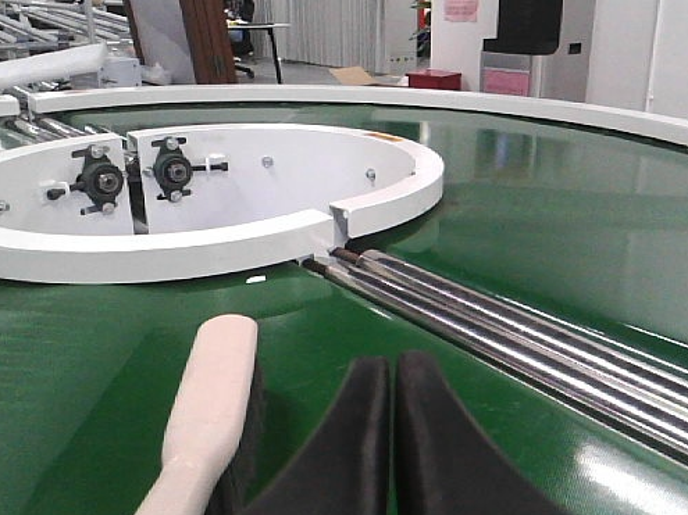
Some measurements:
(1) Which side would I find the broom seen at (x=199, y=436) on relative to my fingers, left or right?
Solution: left
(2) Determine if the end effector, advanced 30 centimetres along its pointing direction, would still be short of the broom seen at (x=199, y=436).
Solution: no
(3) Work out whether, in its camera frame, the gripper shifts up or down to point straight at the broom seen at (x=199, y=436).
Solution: down
